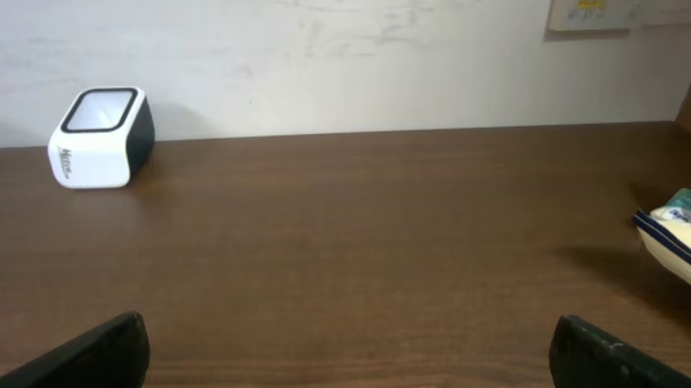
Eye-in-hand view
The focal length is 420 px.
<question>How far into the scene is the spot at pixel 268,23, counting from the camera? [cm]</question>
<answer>54.5 centimetres.</answer>
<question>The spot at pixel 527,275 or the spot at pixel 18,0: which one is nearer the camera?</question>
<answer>The spot at pixel 527,275.</answer>
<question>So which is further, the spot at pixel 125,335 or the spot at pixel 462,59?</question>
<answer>The spot at pixel 462,59.</answer>
